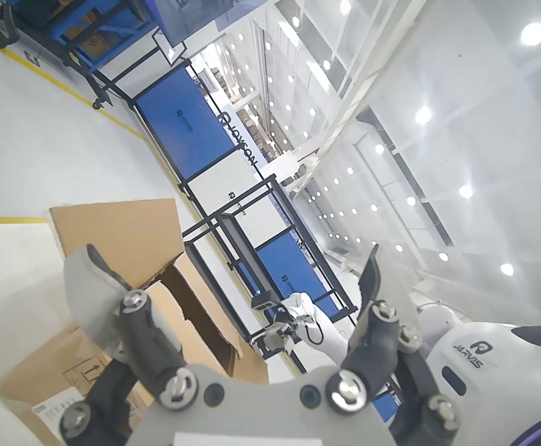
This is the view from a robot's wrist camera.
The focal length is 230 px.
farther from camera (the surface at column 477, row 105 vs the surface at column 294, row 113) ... surface at column 294, row 113
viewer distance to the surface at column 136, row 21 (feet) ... 7.2
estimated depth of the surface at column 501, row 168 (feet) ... 11.6
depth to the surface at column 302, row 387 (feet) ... 0.2
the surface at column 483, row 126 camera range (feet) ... 11.6
